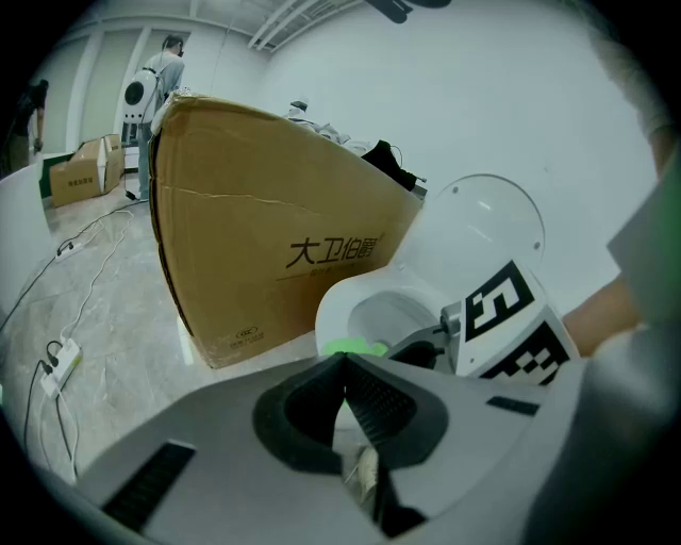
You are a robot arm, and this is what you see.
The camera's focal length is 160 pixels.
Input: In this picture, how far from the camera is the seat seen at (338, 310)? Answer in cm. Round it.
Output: approximately 28 centimetres
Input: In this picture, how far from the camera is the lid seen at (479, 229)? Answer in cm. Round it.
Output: approximately 35 centimetres
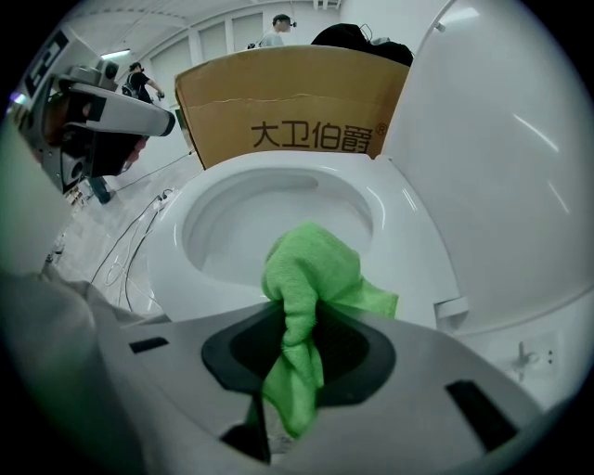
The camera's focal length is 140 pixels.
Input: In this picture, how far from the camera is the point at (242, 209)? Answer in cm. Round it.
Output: approximately 32 centimetres
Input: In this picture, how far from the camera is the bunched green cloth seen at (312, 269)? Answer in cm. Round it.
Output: approximately 10 centimetres
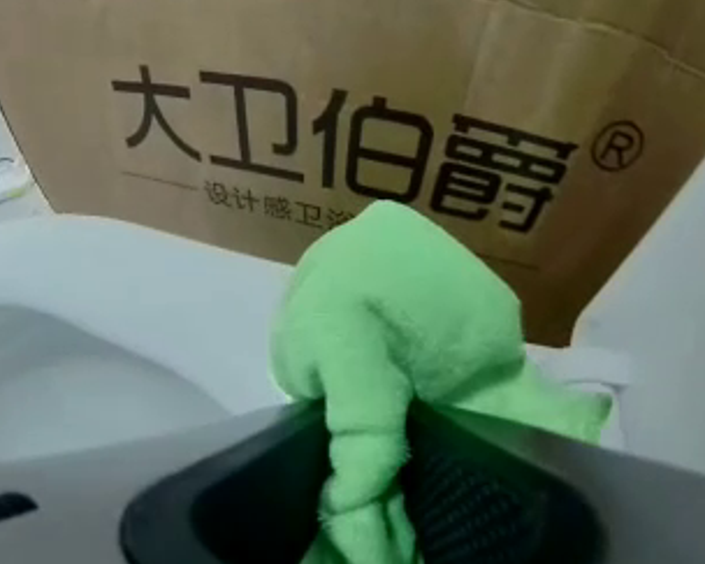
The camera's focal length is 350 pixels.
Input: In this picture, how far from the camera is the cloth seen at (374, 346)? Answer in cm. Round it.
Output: approximately 10 centimetres
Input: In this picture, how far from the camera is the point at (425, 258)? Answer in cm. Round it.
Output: approximately 11 centimetres
